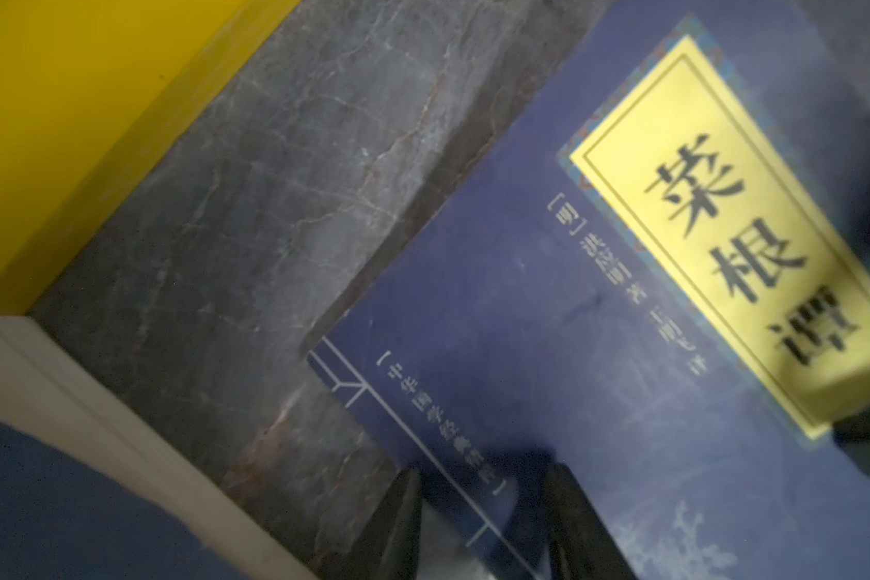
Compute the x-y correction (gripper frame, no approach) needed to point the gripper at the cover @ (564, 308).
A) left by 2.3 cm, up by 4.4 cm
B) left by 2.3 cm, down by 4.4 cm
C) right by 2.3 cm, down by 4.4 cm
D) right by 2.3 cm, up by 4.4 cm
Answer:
D) right by 2.3 cm, up by 4.4 cm
